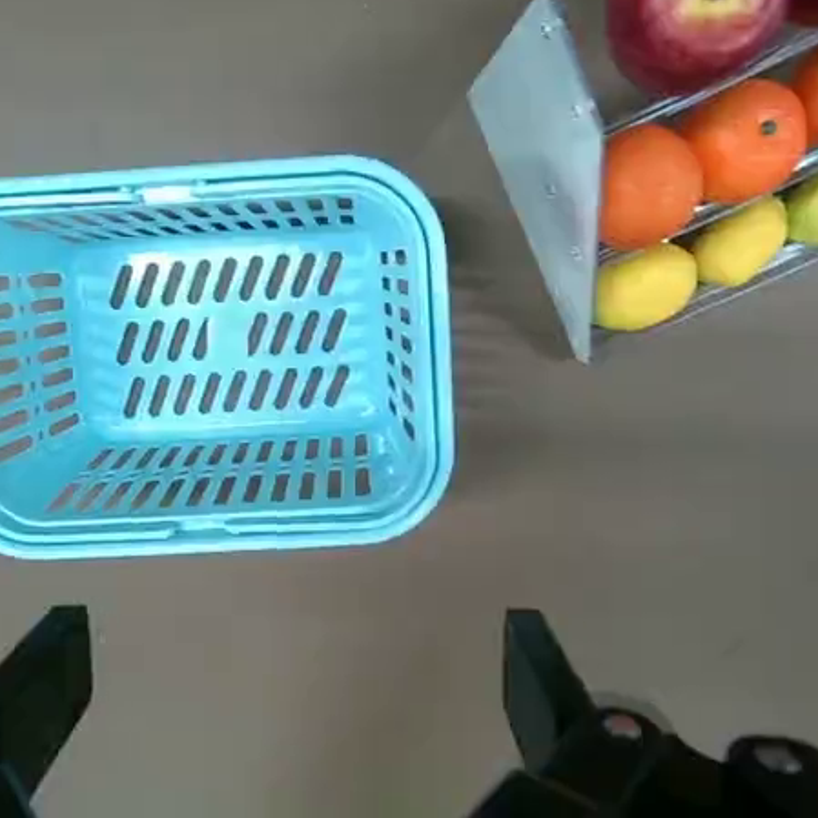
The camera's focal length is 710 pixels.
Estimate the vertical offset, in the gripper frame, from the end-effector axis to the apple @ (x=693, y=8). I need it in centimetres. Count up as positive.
20.0
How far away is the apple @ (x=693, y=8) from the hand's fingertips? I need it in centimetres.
31.9
